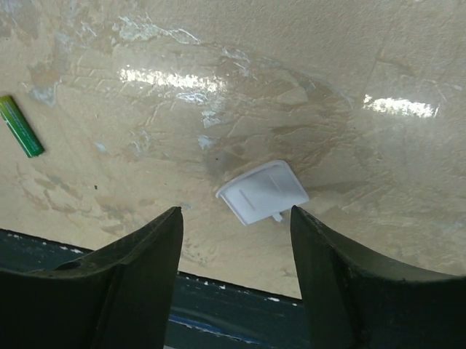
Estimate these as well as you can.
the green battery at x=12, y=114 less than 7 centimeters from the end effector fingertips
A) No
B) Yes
A) No
